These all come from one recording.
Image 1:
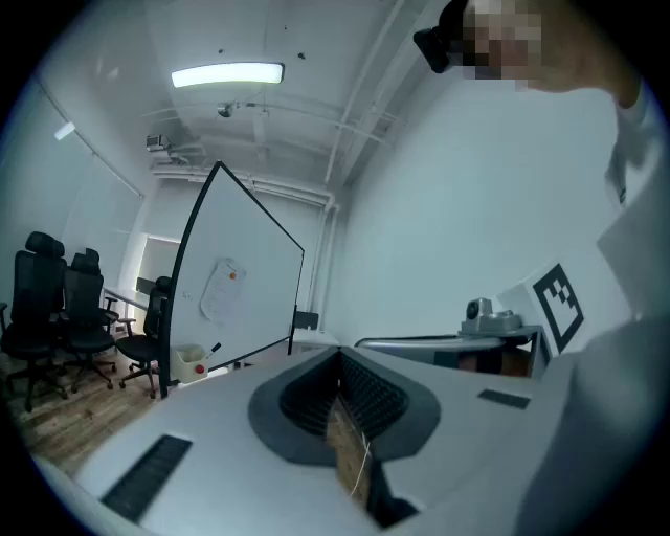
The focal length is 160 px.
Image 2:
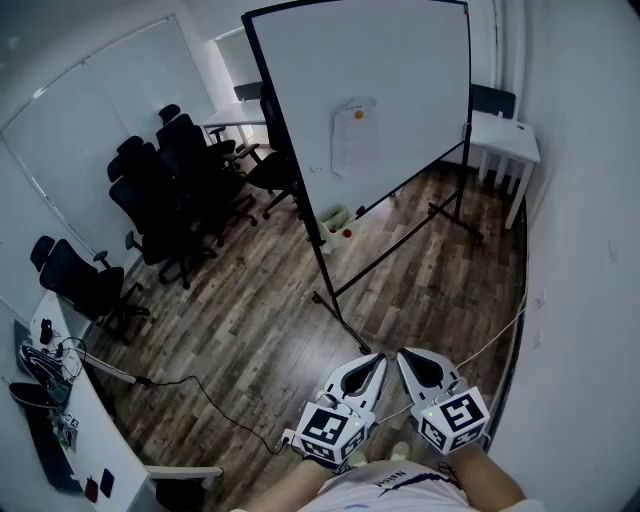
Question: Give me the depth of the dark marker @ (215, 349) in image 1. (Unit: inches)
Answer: 18.1 inches

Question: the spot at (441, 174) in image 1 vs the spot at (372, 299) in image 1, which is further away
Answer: the spot at (372, 299) in image 1

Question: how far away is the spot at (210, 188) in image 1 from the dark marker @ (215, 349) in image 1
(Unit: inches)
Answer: 24.2 inches

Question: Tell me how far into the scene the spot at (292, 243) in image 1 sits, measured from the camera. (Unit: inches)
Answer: 52.3 inches

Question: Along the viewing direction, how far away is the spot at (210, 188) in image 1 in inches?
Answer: 19.3 inches

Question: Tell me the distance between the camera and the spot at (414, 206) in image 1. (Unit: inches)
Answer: 46.0 inches

